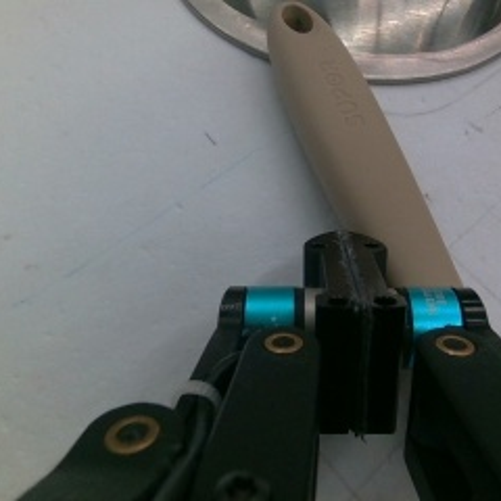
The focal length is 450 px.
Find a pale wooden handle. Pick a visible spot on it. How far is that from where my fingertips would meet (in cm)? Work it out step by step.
Where the fingertips would meet: pixel (335, 280), depth ~ 11.4 cm
Pale wooden handle: pixel (341, 126), depth ~ 11.9 cm
Ahead = object depth - fingertip depth = 11.9 - 11.4 = 0.5 cm
Right of the fingertips ~ 0.2 cm
Down from the fingertips ~ -4.0 cm
Total distance = sqrt(ahead**2 + right**2 + down**2) = sqrt(0.5**2 + 0.2**2 + (-4.0)**2) = 4.0 cm
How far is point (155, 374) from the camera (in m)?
0.10
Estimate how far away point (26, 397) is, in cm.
9.9
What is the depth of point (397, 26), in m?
0.16
